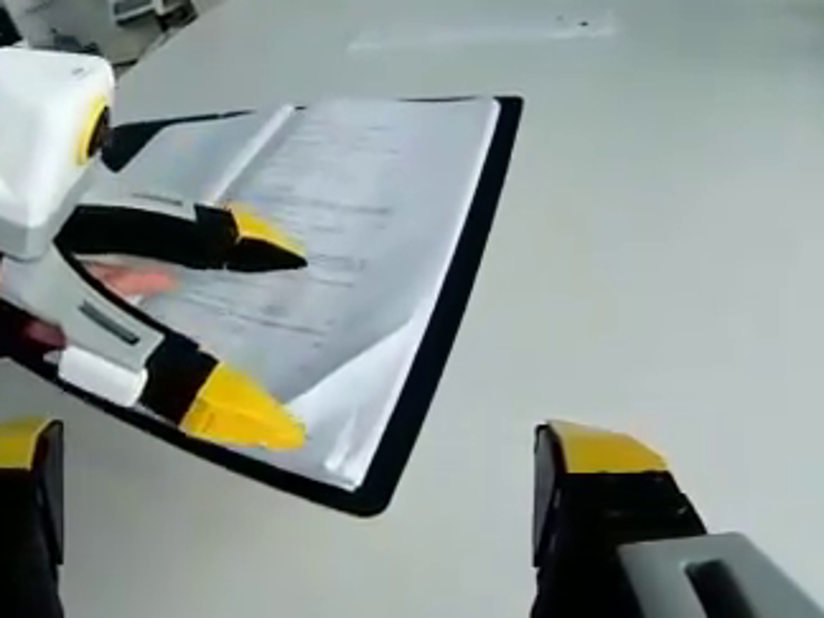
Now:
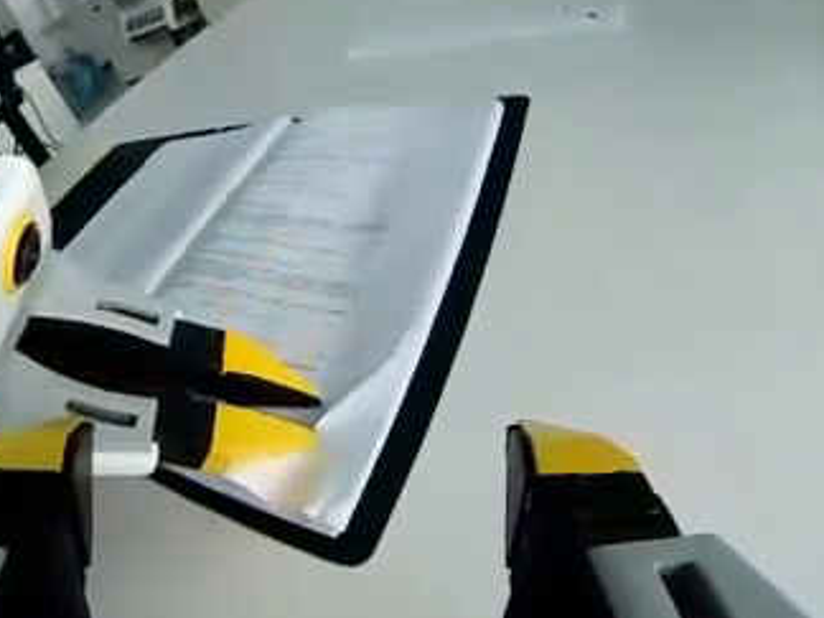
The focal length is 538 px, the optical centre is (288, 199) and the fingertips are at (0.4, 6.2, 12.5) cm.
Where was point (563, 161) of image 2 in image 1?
[557, 160]
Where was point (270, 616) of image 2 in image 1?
[282, 568]
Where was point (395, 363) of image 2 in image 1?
[403, 332]
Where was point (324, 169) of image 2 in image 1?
[329, 155]
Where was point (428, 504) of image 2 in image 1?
[437, 460]
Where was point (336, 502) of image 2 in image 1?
[353, 456]
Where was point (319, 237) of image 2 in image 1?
[325, 217]
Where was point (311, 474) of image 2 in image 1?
[326, 429]
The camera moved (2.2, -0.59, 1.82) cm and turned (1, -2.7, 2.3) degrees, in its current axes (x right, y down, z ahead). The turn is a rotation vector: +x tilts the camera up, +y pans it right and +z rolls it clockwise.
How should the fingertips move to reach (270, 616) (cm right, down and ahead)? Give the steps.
In image 1: (282, 568)
Lens distortion: too large to triangulate
Depth by eye ≈ 15.5 cm
Right of the camera ≈ -0.7 cm
Down from the camera ≈ 15.5 cm
Offset = (right, down, depth) − fingertips = (-0.7, 15.5, 15.5) − (0.4, 6.2, 12.5) = (-1.1, 9.3, 3.0) cm
Between the fingers? no
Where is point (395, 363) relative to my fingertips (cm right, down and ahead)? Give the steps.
In image 1: (403, 332)
Lens distortion: small
With the camera's turn undone = (403, 332) rotated by (-1, 2.7, -2.3) degrees = (436, 338)
Shift in x = 436 − 395 = 41 px
Pixels from centre = 436 − 288 = 148 px
Depth = (focal length × move right − pixels from centre × move ahead) ÷ shift = (538 × 2.2 − 148 × 1.82) ÷ 41 = (1183.6 − 269.36) ÷ 41 = 914.24 ÷ 41 = 22.3 cm
Right of the camera ≈ 4.6 cm
Down from the camera ≈ 7.1 cm
Offset = (right, down, depth) − fingertips = (4.6, 7.1, 22.3) − (0.4, 6.2, 12.5) = (4.2, 0.9, 9.8) cm
Between the fingers? no
